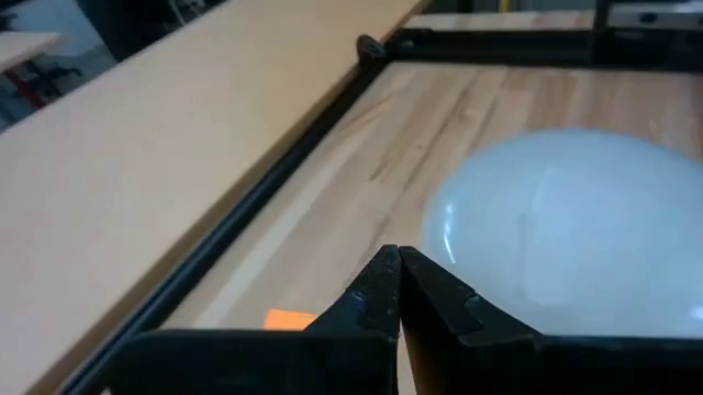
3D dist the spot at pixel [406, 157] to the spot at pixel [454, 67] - 20.1 centimetres
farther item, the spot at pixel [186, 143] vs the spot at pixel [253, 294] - The spot at pixel [186, 143]
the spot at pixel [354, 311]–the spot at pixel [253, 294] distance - 27.8 centimetres
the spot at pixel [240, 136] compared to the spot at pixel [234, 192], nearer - The spot at pixel [234, 192]
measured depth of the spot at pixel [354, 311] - 6.5 centimetres
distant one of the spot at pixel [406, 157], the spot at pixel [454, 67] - The spot at pixel [454, 67]
